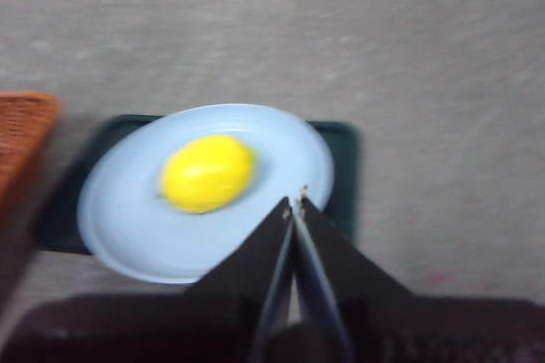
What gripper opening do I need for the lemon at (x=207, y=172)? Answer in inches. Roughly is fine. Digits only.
3

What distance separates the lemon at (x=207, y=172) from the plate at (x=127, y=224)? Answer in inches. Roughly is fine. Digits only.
3

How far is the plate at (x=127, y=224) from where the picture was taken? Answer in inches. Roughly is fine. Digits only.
14

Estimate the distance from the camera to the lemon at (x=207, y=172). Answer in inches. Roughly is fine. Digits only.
14

